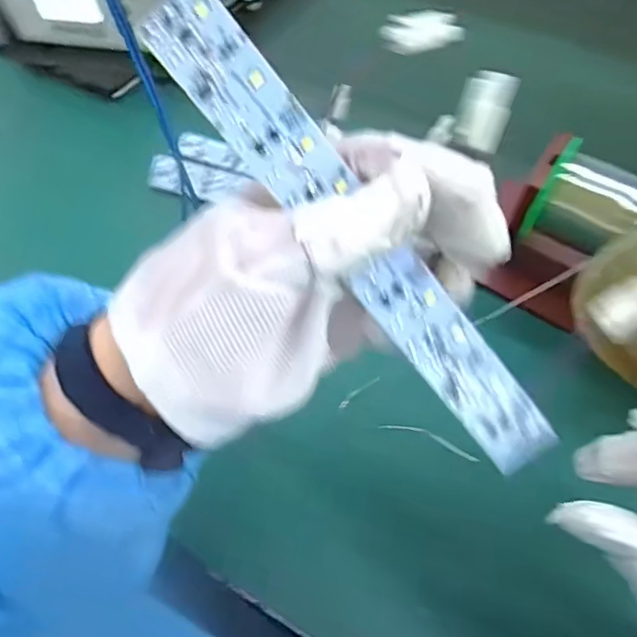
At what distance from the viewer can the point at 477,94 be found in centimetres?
19.6

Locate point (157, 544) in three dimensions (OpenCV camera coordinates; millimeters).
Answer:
(-69, 96, 237)

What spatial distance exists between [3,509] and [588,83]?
66.2 cm

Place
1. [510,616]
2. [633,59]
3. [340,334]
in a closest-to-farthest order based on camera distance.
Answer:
1. [340,334]
2. [510,616]
3. [633,59]

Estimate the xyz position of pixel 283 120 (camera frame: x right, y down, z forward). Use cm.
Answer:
(-1.1, -6.1, 16.9)

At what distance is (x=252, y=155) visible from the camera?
172mm

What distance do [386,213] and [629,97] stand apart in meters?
0.551

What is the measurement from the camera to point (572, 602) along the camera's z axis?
0.297m

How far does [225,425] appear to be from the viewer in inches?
8.13

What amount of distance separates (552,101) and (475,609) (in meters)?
0.555

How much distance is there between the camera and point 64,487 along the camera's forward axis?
0.192 m

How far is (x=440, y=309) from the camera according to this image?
0.191 meters

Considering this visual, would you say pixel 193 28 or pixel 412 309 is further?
pixel 412 309

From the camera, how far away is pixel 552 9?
616mm

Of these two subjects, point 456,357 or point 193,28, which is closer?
point 193,28

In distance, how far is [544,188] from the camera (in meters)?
0.340

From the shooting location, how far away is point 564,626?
294 millimetres

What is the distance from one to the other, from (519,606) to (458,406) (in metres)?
0.165

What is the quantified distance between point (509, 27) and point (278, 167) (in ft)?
1.981

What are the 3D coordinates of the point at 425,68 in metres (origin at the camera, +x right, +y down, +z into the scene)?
(0.135, -0.316, 0.697)

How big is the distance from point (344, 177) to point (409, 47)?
0.214ft

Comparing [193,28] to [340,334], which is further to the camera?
[340,334]

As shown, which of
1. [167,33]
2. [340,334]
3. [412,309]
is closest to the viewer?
[167,33]
